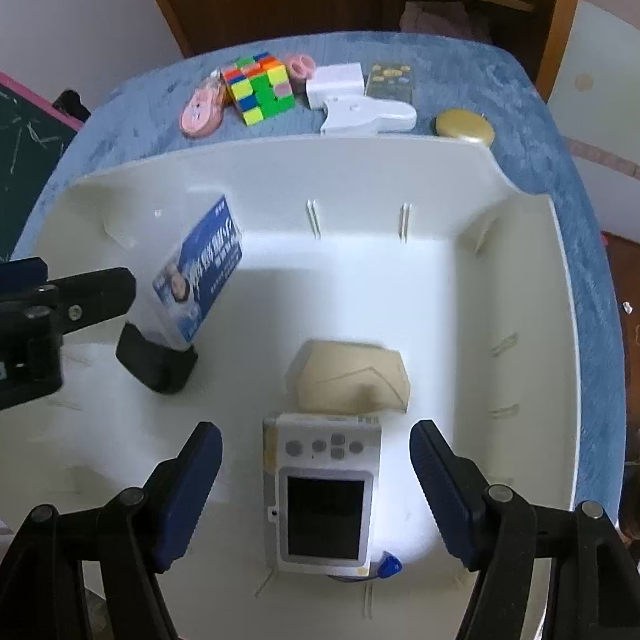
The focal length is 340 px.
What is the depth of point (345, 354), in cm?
17.8
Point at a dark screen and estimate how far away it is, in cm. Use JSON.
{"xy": [324, 494], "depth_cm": 14.8}
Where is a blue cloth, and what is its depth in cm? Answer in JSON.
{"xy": [505, 93], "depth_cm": 25.4}
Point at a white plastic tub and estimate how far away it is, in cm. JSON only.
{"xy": [521, 302], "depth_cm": 15.0}
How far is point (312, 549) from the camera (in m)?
0.148
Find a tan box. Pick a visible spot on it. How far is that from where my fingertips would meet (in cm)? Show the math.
Where the fingertips would meet: pixel (319, 431), depth: about 12.9 cm
Tan box: pixel (351, 376), depth: about 17.3 cm
Forward = object depth - fingertip depth = 17.3 - 12.9 = 4.4 cm
Right of the fingertips: about 1.6 cm
Down from the fingertips: about -1.7 cm
Distance = sqrt(forward^2 + right^2 + down^2) = sqrt(4.4^2 + 1.6^2 + (-1.7)^2) = 5.0 cm
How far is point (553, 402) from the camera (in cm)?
11.1
